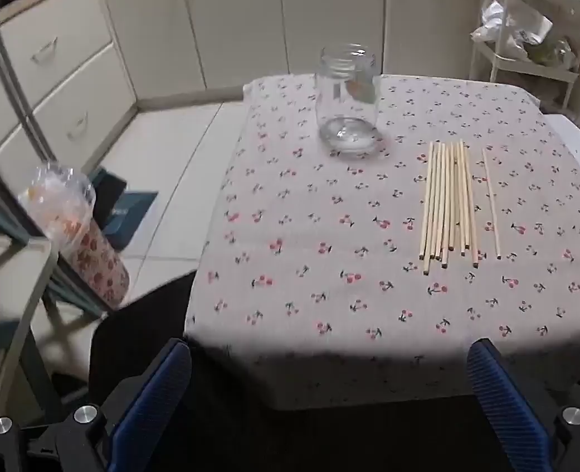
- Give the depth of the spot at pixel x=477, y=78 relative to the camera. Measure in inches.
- ~41.0 in
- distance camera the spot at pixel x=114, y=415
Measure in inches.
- ~2.8 in
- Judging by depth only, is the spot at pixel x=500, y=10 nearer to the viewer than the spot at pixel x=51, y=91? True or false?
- True
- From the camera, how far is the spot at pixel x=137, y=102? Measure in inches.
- ~55.4 in
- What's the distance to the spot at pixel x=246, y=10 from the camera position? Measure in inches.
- ~42.0 in
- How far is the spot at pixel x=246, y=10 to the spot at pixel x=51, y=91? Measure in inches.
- ~29.6 in
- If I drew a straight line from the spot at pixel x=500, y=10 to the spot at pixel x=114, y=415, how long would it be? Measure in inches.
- ~48.2 in
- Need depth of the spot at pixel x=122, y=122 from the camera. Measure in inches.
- ~52.6 in
